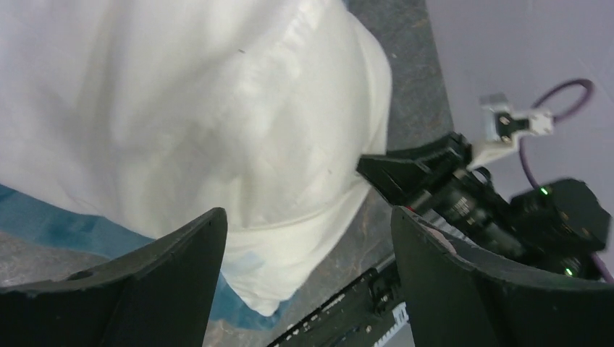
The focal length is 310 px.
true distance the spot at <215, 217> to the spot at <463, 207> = 0.275 meters
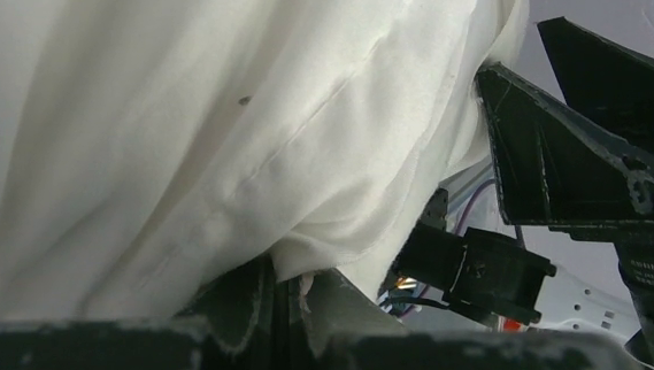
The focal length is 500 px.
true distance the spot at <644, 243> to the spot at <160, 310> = 0.208 meters
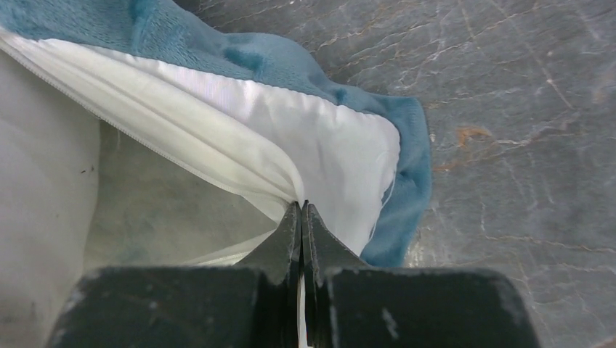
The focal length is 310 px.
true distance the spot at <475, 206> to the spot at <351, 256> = 0.134 meters
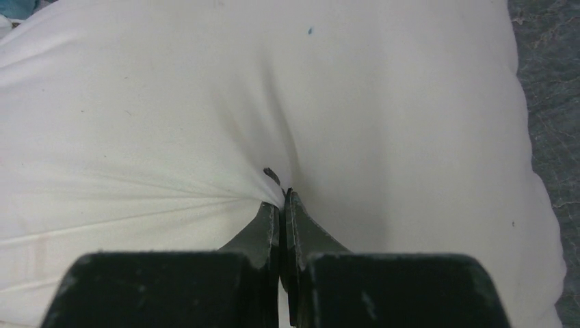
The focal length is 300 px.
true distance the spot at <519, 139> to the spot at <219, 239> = 0.201 meters
